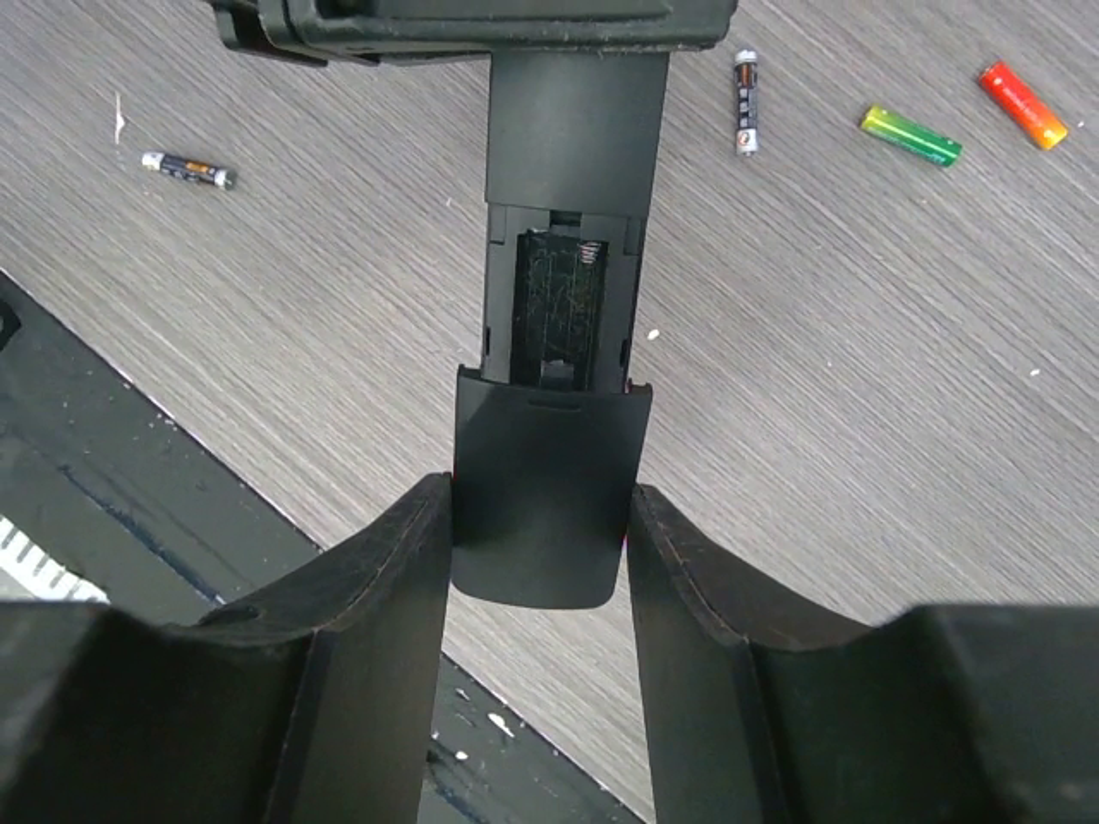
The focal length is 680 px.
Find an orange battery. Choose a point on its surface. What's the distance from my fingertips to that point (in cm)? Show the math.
Where the fingertips would meet: at (539, 493), depth ≈ 14.9 cm
Orange battery: at (998, 81), depth ≈ 27.9 cm
Forward = object depth - fingertip depth = 27.9 - 14.9 = 13.0 cm
Right of the fingertips ≈ 19.0 cm
Down from the fingertips ≈ -15.6 cm
Total distance = √(forward² + right² + down²) = √(13.0² + 19.0² + (-15.6)²) = 27.8 cm
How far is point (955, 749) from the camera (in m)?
0.03
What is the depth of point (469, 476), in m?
0.13
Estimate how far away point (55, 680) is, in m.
0.03
